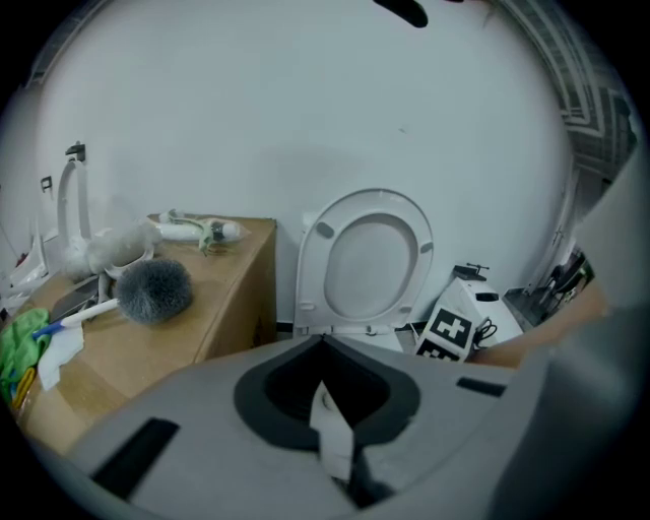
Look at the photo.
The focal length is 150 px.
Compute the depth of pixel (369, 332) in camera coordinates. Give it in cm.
45.8cm
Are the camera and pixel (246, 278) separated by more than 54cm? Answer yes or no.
no
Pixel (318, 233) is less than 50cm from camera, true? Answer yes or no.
yes
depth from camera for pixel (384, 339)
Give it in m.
0.465m
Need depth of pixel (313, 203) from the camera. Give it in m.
0.497m
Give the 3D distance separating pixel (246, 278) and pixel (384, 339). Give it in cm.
46.5cm
